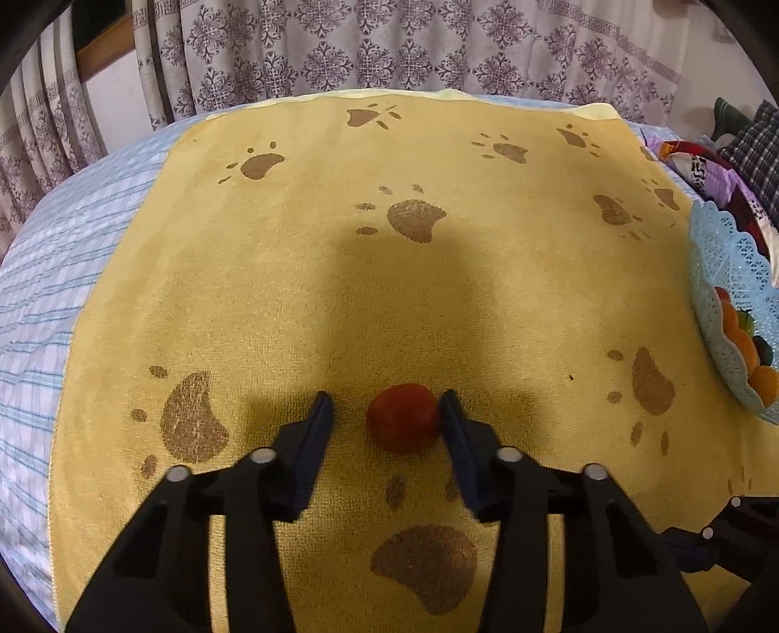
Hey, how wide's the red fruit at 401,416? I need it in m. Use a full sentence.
The estimated width of the red fruit at 401,416 is 0.026 meters.
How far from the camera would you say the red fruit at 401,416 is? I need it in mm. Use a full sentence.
The red fruit at 401,416 appears at a camera distance of 101 millimeters.
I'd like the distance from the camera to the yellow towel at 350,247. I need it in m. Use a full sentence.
The distance from the camera to the yellow towel at 350,247 is 0.167 meters.
